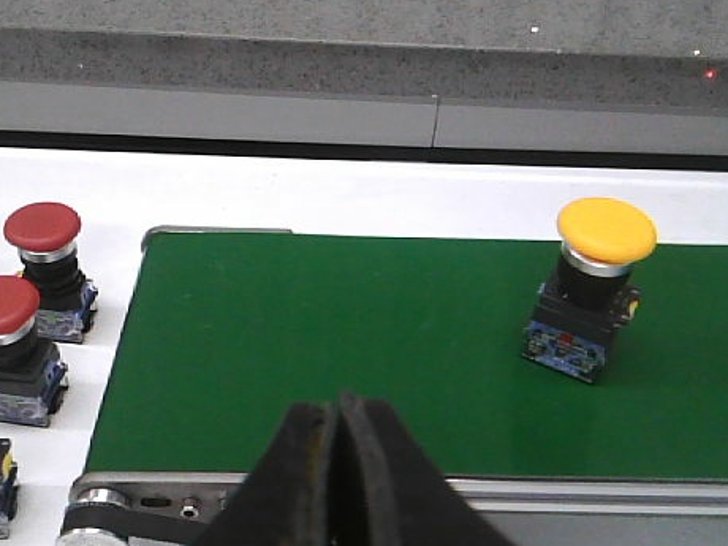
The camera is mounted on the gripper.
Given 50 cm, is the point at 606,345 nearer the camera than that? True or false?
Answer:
true
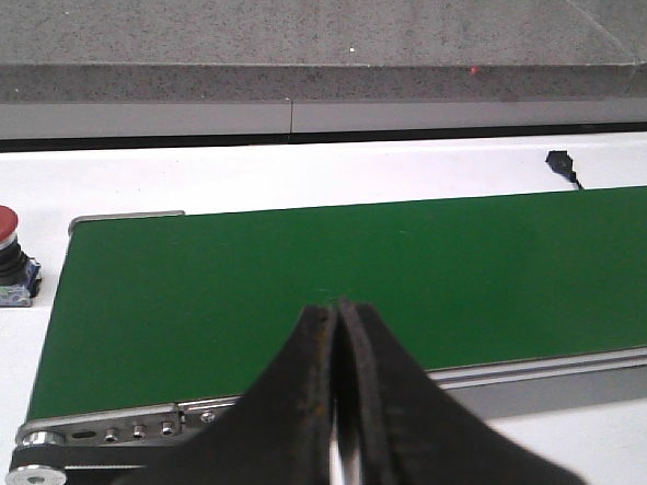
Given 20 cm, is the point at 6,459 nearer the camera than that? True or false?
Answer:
false
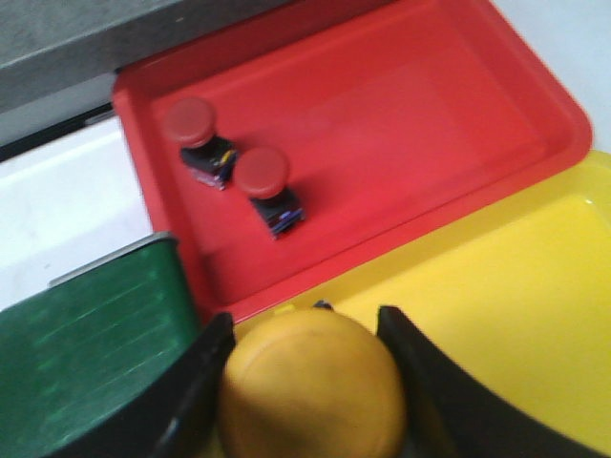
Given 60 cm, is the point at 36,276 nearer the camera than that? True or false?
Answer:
true
